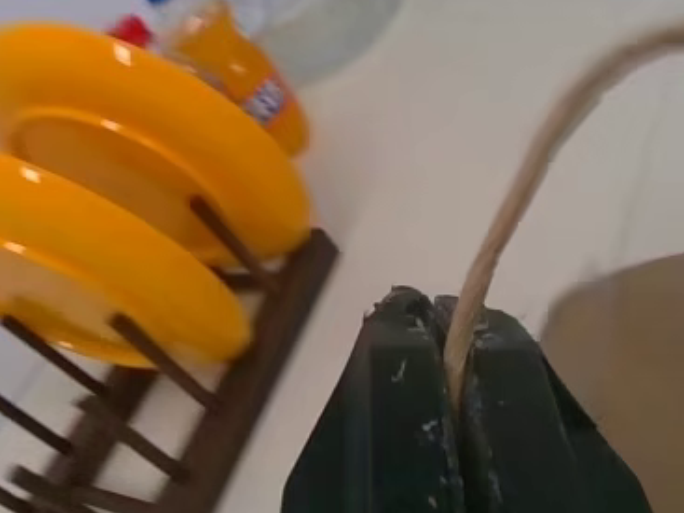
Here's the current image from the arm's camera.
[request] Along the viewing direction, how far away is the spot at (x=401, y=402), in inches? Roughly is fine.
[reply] About 3in.
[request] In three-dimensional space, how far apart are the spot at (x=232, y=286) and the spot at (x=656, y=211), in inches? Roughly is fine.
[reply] About 9in.
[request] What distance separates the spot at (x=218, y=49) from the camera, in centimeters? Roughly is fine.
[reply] About 48cm.
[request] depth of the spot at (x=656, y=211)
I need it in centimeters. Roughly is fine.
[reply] About 33cm.
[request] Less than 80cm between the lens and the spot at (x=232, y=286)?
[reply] Yep.
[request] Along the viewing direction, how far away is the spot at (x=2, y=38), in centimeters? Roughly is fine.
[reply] About 33cm.
